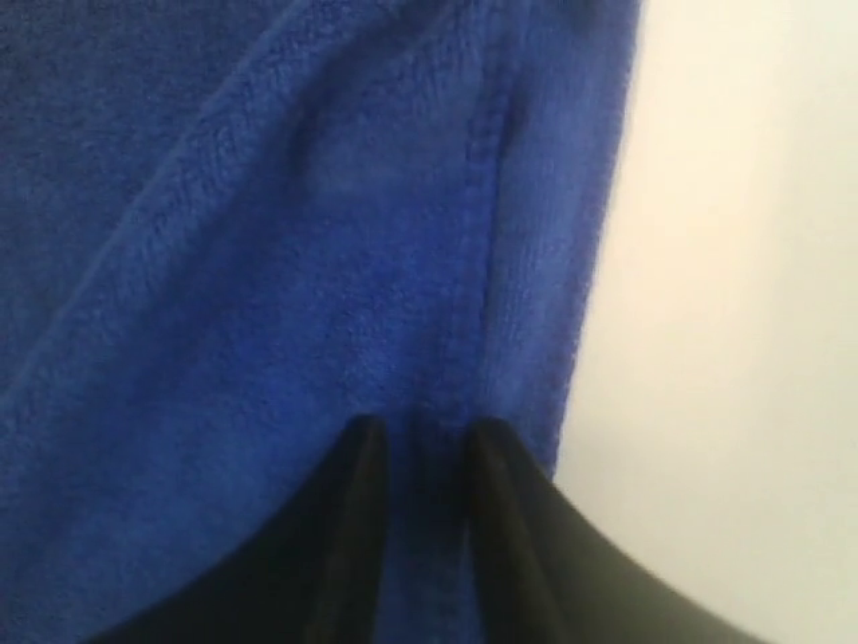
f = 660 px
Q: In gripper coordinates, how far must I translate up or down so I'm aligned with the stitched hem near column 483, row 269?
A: up 34 mm
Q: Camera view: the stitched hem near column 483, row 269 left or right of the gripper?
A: right
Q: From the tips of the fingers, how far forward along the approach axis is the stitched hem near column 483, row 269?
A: about 14 mm
